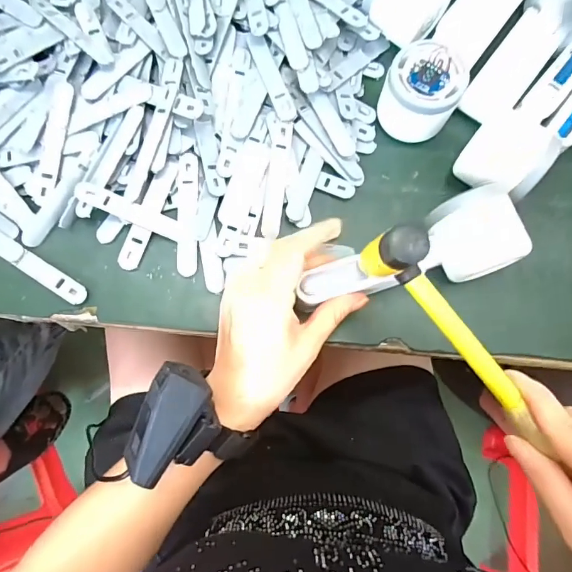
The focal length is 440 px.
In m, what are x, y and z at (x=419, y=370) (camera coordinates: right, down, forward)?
(0.145, 0.093, 0.480)

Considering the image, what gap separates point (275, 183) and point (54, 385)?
0.939 meters

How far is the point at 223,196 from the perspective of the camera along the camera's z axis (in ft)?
1.127

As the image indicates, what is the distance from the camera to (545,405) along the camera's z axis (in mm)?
255

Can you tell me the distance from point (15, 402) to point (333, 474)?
0.480m

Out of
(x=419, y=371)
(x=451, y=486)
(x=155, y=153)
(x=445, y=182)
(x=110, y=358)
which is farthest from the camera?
(x=110, y=358)

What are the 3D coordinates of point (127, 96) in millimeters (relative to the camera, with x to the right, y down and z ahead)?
(-126, -150, 343)

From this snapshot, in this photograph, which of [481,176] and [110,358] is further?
[110,358]

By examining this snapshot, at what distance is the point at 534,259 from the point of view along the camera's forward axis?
1.167ft

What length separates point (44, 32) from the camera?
35.1cm

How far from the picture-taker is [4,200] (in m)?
0.332

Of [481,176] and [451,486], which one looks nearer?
[481,176]

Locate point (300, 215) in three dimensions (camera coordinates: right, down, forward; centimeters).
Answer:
(1.1, -5.5, 34.5)

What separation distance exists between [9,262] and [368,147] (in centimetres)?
30.0

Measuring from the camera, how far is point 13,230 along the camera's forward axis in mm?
331

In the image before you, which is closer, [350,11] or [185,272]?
[185,272]

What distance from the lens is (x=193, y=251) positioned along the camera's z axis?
0.335 metres

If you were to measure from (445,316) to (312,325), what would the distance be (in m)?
0.081

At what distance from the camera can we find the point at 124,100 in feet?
1.122

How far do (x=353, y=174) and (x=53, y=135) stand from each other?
237 mm

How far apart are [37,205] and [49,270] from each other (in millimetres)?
53

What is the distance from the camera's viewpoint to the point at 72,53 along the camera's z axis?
1.129 feet

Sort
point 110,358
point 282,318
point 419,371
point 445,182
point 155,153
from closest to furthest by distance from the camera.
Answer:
1. point 282,318
2. point 155,153
3. point 445,182
4. point 419,371
5. point 110,358
